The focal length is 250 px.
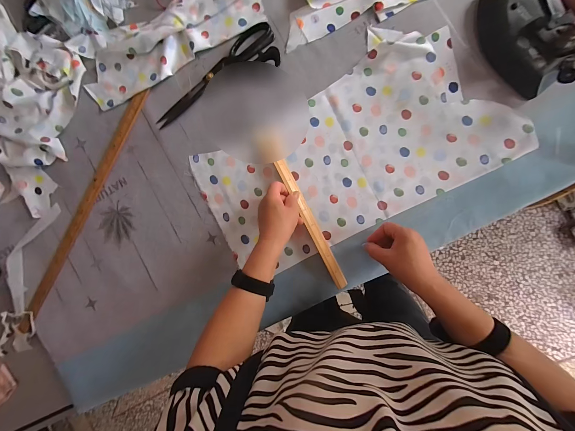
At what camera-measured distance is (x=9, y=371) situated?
636 millimetres

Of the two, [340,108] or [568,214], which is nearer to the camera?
[340,108]

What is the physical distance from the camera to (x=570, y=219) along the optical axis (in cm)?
119.6

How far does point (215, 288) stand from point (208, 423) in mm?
302

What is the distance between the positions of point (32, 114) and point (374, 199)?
0.789 meters

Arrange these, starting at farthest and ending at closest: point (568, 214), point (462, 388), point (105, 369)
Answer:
point (568, 214) > point (105, 369) > point (462, 388)

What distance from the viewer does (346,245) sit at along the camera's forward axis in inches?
19.54

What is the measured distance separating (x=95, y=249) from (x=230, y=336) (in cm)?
44.3

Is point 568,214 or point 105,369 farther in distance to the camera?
point 568,214

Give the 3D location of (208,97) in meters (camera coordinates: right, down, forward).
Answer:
(-0.164, -0.245, 0.518)

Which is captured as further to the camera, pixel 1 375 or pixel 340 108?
pixel 1 375

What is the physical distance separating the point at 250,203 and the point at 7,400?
834 mm

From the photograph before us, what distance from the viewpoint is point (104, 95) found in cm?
56.1

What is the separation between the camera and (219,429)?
0.831 feet

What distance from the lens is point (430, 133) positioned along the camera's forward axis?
470 millimetres

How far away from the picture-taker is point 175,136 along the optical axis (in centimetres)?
54.2

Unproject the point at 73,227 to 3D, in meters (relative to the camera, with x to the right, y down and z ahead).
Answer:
(-0.501, 0.028, 0.585)

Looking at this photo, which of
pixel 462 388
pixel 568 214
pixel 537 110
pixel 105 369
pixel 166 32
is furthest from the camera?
pixel 568 214

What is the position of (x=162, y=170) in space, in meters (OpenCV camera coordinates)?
(-0.277, -0.100, 0.550)

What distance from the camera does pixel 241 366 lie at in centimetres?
33.6

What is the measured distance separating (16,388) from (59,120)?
693 mm

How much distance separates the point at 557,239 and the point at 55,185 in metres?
1.995

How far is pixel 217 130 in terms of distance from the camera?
0.520 metres
